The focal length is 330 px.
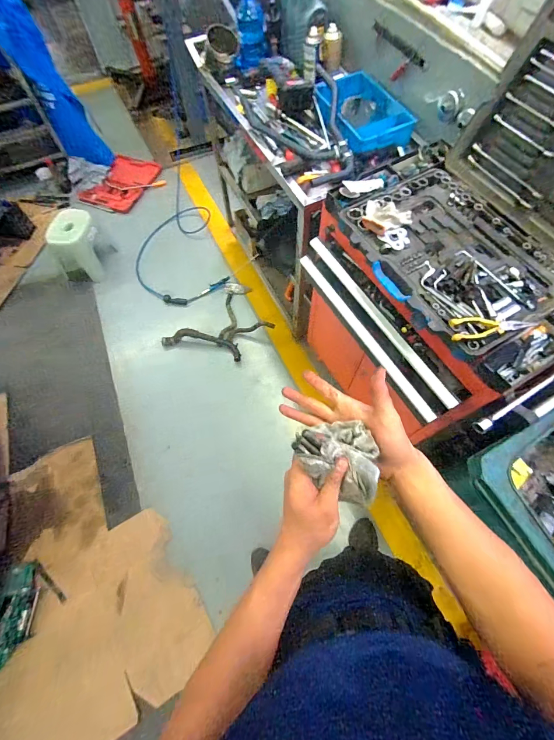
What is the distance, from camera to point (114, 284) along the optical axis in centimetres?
196.7

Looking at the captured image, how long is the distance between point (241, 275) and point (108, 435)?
1.127 m

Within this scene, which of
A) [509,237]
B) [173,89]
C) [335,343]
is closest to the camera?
[509,237]

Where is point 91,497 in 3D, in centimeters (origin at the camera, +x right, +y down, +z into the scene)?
(-83.5, 57.1, 148.9)

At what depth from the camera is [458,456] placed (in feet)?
2.495

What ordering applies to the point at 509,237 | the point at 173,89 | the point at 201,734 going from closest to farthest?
the point at 201,734
the point at 509,237
the point at 173,89

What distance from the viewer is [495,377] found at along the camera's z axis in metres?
0.669

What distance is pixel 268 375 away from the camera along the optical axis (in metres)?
1.832

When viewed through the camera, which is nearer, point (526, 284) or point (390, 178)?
point (526, 284)

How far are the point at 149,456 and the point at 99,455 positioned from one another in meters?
0.245

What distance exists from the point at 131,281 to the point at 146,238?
1.190 feet

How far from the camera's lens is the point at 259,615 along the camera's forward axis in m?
0.387

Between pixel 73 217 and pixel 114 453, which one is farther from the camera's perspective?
pixel 73 217

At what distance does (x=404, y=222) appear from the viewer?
0.830 metres

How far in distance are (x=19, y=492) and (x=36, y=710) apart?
775mm

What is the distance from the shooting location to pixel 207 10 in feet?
5.496

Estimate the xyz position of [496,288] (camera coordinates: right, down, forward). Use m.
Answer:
(0.503, -0.188, 0.751)

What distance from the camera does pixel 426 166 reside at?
0.944 metres

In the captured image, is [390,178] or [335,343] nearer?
[390,178]

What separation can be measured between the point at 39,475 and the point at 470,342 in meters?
1.767

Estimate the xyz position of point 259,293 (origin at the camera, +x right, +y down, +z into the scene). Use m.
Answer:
(-0.108, -0.467, 2.007)

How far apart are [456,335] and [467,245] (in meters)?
0.306

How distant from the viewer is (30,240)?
6.956ft
